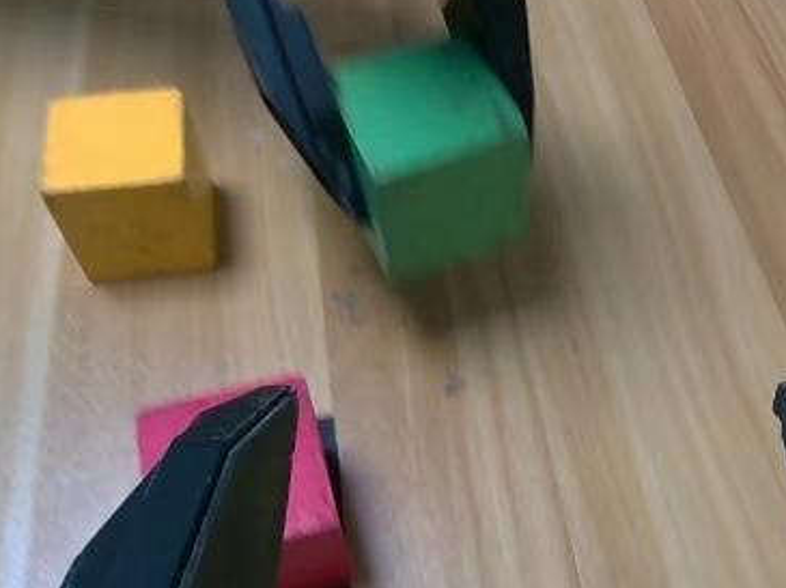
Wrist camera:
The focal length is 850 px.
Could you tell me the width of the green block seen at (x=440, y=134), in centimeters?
4.3 cm.

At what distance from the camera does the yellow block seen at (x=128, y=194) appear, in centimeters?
23.9 cm.

